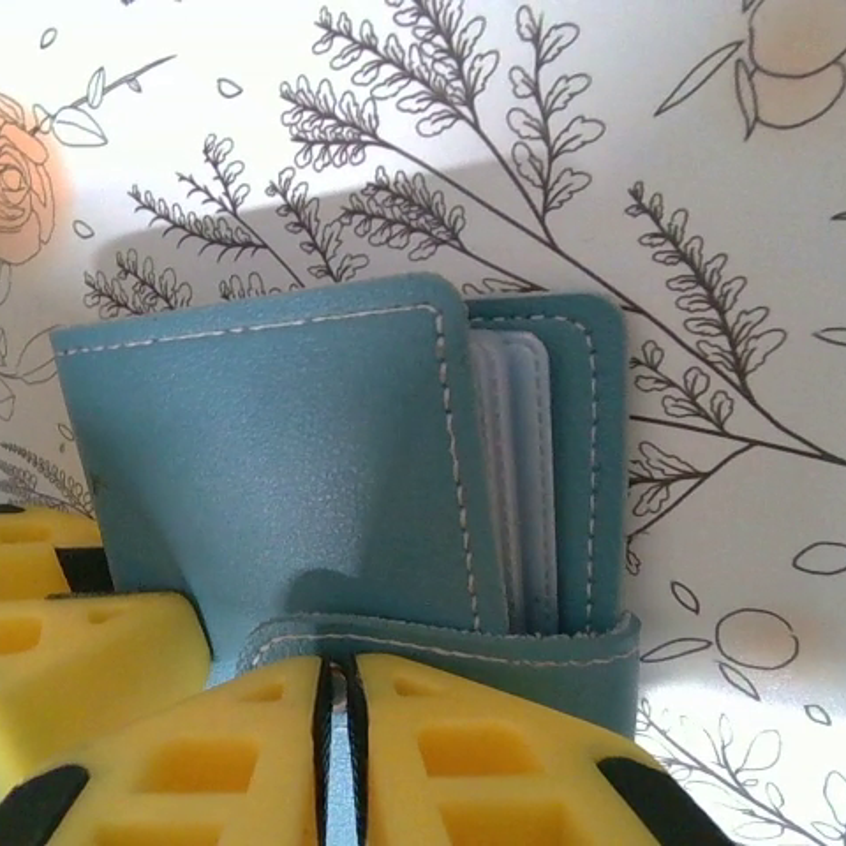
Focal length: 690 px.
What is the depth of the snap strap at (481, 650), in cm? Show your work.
True span ≈ 4.8 cm
Endpoints: (280, 617), (637, 676)
Span in pixels = √((637 - 280)² + (676 - 617)²) = 362 px
Depth = focal length · true span / span in pixels = 690 · 4.8 / 362 = 9.1 cm
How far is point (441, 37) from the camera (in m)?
0.083
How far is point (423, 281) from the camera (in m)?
0.077
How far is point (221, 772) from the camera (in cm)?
7.2
